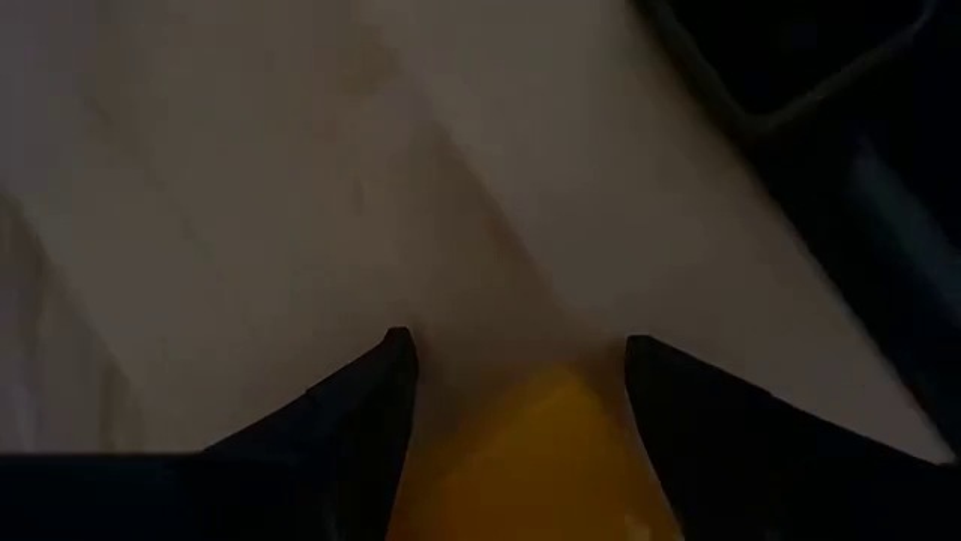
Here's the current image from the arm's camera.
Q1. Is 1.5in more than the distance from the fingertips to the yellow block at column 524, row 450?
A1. yes

